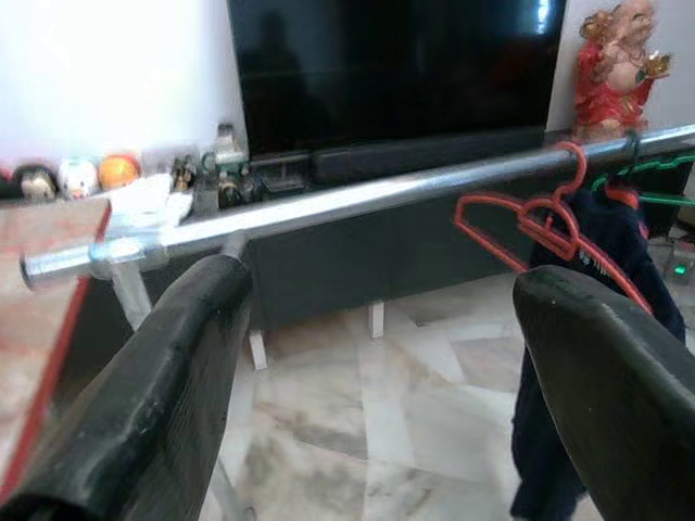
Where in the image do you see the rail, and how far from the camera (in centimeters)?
(358, 200), 34.5 centimeters

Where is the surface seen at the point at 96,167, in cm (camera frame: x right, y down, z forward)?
(-65.3, -24.2, 113.5)

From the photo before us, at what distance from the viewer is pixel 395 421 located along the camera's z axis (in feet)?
3.711

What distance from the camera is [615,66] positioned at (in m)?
1.346

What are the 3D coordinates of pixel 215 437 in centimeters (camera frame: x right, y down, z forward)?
(-2.4, 3.2, 8.1)

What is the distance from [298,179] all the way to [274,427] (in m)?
0.639

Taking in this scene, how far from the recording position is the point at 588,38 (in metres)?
1.393

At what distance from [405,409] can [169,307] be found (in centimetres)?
116.4

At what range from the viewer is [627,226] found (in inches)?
20.15

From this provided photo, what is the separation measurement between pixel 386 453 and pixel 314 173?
0.715 meters

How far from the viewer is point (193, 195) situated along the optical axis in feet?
3.374

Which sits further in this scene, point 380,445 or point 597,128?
point 597,128

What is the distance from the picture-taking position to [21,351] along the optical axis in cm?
35.2

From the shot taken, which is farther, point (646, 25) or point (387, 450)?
point (646, 25)

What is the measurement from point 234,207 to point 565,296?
982 millimetres

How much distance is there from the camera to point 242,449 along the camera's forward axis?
1084 mm

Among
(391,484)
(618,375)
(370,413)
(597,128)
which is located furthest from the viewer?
(597,128)

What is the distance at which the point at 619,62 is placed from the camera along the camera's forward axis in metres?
1.336
